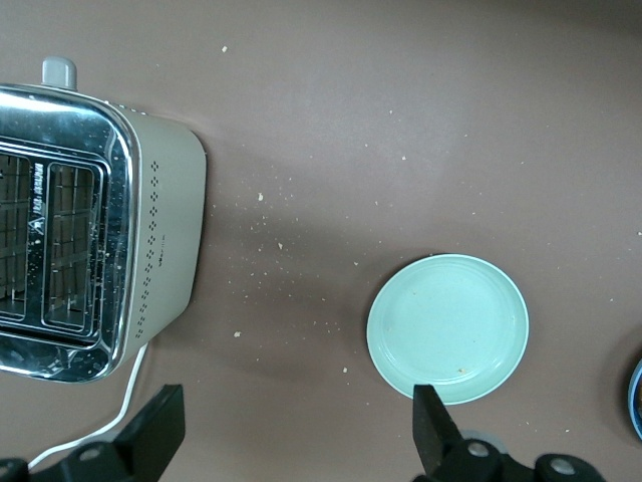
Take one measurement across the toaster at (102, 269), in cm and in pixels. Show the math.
Real span ≈ 23.3 cm
Edges: (102, 100), (102, 377)
Apparent span = 377 − 100 = 277 px
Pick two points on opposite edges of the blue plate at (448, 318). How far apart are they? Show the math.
Real span ≈ 19.8 cm
Edges: (370, 313), (526, 343)
Apparent span = √((526 − 370)² + (343 − 313)²) = 159 px
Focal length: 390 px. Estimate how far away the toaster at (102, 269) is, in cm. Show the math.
Depth = focal length × real span ÷ apparent span = 390 × 23.3 ÷ 277 = 32.8 cm
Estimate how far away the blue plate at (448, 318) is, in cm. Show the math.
Depth = focal length × real span ÷ apparent span = 390 × 19.8 ÷ 159 = 48.6 cm
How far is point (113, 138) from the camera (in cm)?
29.7
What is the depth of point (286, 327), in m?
0.513
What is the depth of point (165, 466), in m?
0.131
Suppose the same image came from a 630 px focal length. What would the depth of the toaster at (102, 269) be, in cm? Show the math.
Depth = focal length × real span ÷ apparent span = 630 × 23.3 ÷ 277 = 53.0 cm
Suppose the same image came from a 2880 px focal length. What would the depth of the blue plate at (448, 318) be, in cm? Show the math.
Depth = focal length × real span ÷ apparent span = 2880 × 19.8 ÷ 159 = 358.6 cm
